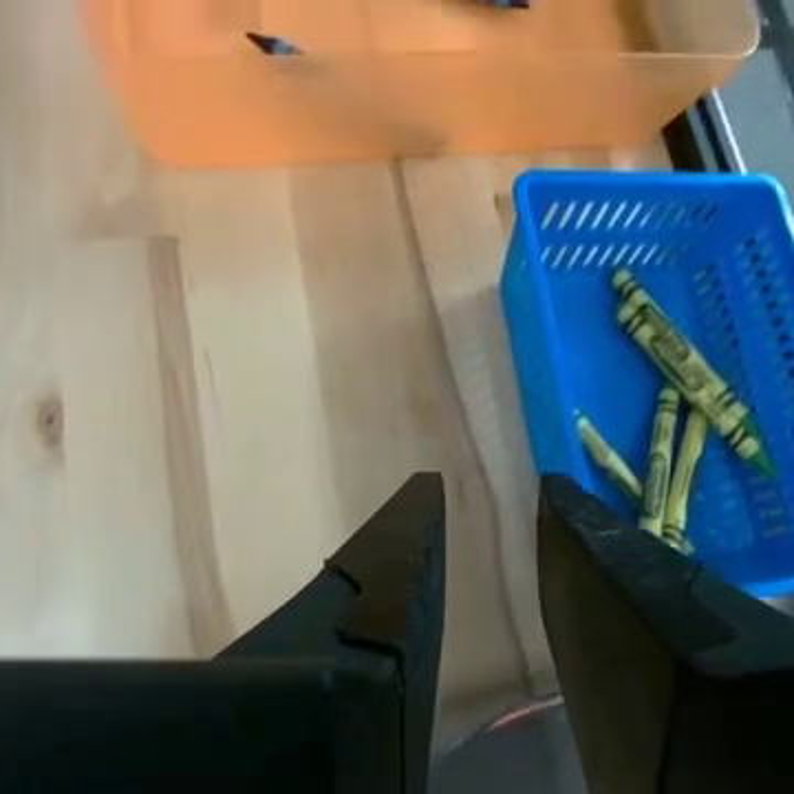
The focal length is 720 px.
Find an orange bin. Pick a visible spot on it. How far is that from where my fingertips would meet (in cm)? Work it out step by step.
Where the fingertips would meet: pixel (506, 514), depth ≈ 10.9 cm
Orange bin: pixel (424, 76), depth ≈ 26.0 cm
Forward = object depth - fingertip depth = 26.0 - 10.9 = 15.1 cm
Right of the fingertips ≈ -1.5 cm
Down from the fingertips ≈ -13.3 cm
Straight-line distance = √(forward² + right² + down²) = √(15.1² + (-1.5)² + (-13.3)²) = 20.2 cm
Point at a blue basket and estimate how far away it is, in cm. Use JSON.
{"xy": [790, 532], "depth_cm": 27.3}
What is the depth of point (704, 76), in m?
0.288
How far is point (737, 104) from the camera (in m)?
1.569
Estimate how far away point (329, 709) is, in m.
0.034
